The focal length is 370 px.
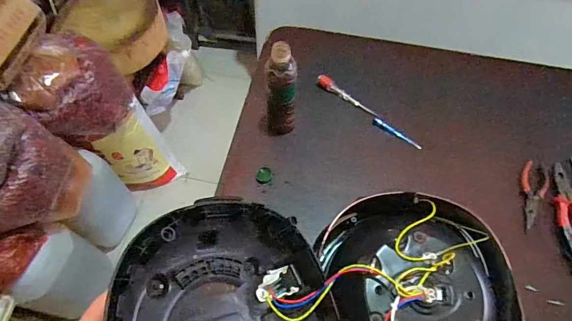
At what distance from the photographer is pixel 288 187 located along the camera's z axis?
75.7 cm

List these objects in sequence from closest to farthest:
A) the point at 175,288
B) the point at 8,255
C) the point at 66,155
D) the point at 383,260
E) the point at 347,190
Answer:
the point at 175,288
the point at 383,260
the point at 347,190
the point at 8,255
the point at 66,155

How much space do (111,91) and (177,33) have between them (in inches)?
19.63

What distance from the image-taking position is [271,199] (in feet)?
2.451

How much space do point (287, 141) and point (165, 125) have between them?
1.160 m

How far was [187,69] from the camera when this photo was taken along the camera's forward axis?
5.396 ft

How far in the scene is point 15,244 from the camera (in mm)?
924

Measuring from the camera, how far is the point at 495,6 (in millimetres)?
1517

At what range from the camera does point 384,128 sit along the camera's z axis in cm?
80.3

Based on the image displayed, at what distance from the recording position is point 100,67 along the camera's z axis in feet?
3.653

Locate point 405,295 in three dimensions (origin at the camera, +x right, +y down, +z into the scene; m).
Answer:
(0.140, 0.158, 0.435)

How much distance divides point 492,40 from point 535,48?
171mm

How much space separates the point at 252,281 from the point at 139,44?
1164 mm

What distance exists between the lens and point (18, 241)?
36.69 inches

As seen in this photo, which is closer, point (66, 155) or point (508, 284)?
point (508, 284)

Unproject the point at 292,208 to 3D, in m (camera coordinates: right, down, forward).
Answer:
(0.012, 0.097, 0.743)

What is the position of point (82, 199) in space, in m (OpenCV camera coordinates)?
(-0.619, 0.119, 1.133)

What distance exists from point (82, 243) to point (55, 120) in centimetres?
37.8

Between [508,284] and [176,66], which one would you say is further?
[176,66]

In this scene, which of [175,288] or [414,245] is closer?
[175,288]

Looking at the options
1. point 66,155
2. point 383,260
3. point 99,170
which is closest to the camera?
point 383,260

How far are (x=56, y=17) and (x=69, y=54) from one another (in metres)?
0.459

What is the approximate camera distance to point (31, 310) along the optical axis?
96.4 centimetres
